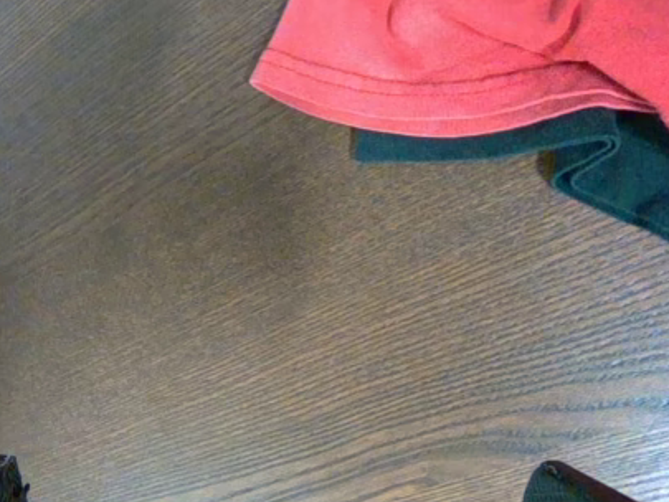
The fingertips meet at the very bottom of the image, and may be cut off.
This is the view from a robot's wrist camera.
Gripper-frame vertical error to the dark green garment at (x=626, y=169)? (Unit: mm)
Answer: Up: 32 mm.
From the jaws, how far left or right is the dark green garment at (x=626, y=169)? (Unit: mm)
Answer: Right: 123 mm.
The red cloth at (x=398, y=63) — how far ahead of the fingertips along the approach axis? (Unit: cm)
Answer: 16.0 cm.
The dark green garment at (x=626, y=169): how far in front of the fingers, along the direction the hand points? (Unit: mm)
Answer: 117 mm.
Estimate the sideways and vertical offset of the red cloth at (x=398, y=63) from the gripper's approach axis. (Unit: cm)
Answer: Right: 4.9 cm / up: 6.5 cm.
